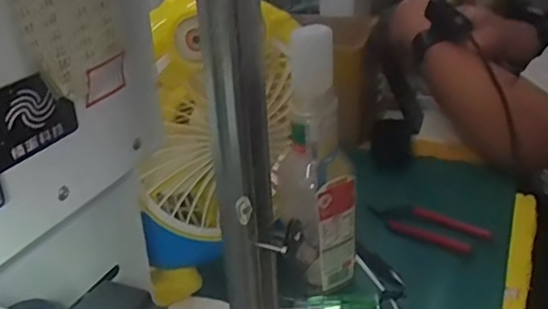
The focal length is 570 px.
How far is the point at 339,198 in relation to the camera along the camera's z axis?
499mm

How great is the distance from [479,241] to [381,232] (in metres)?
0.117

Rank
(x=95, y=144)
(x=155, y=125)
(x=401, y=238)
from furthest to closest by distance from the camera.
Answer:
(x=401, y=238) → (x=155, y=125) → (x=95, y=144)

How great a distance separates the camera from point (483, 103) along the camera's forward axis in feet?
2.399

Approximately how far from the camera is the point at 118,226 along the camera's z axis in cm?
43.1

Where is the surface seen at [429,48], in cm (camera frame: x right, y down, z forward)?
(22.8, -15.4, 83.2)

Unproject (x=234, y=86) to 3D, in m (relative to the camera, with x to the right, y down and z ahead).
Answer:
(-0.022, -0.038, 0.320)

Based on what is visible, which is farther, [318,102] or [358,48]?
[358,48]

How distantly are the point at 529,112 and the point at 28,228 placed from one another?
2.195 feet

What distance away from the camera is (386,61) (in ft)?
2.901

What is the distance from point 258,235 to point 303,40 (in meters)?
0.176

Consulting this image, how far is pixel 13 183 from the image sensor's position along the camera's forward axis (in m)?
0.292

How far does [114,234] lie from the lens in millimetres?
431

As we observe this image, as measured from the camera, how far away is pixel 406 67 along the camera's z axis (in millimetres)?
910

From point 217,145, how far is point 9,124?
0.116m

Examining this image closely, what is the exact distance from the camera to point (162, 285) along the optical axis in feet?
1.759

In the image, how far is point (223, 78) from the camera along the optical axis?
320 mm

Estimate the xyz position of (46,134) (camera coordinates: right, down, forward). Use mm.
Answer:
(-121, -11, 303)

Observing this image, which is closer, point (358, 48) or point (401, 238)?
point (401, 238)

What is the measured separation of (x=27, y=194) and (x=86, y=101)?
0.063 m

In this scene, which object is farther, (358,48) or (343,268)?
(358,48)

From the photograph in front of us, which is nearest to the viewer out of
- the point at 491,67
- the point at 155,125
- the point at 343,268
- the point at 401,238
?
the point at 155,125

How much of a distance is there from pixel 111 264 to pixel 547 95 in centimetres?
53.0
